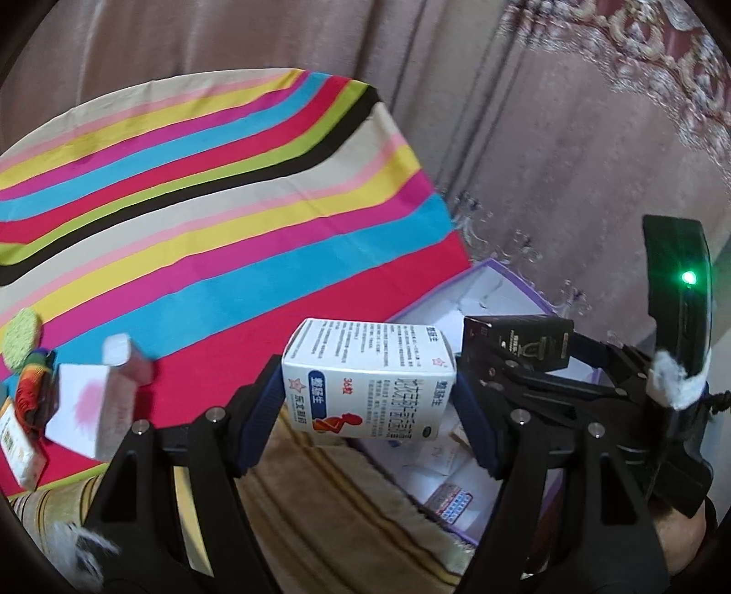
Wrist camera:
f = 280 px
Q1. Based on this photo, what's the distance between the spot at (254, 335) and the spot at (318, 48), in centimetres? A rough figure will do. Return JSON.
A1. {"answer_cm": 60}

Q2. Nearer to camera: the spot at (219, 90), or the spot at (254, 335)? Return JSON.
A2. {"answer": "spot at (254, 335)"}

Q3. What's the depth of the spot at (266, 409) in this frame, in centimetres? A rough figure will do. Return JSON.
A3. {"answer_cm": 8}

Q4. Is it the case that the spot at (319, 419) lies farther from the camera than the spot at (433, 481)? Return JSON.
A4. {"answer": false}

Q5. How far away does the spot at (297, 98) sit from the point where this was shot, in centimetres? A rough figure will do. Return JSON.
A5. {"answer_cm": 47}

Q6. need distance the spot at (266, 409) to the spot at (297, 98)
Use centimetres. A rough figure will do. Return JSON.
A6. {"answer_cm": 59}

